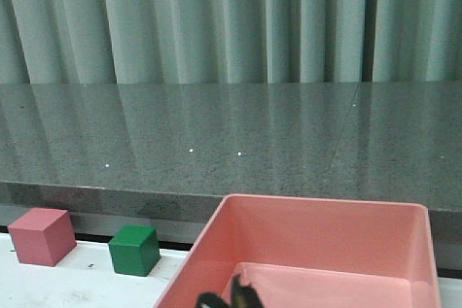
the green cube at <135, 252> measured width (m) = 0.066
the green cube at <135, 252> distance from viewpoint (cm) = 62.6
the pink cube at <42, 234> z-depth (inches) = 26.1
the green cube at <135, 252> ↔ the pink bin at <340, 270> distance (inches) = 10.4
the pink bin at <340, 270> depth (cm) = 60.6
